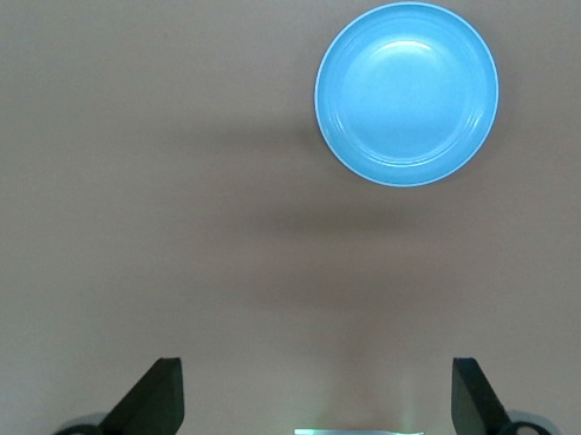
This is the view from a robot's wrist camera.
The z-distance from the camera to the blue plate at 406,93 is 51 cm.
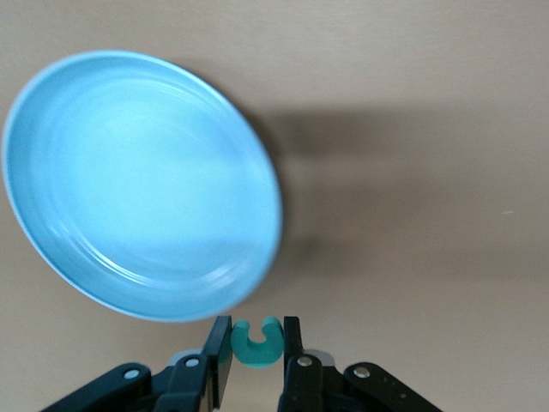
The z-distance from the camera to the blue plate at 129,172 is 24 cm.
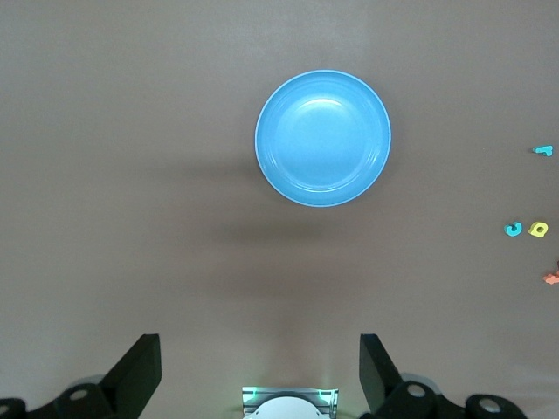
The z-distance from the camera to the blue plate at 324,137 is 51 cm.
